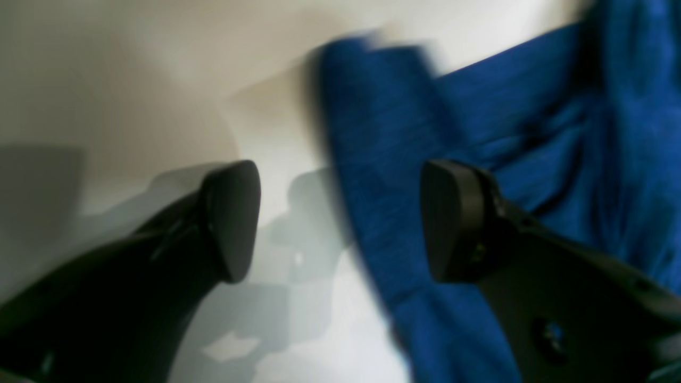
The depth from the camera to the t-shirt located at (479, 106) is 17.5 centimetres.
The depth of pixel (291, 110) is 13.9 centimetres.
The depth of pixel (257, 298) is 13.8 centimetres.
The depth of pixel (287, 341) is 14.3 centimetres.
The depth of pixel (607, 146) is 19.7 centimetres.
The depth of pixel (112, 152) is 11.6 centimetres.
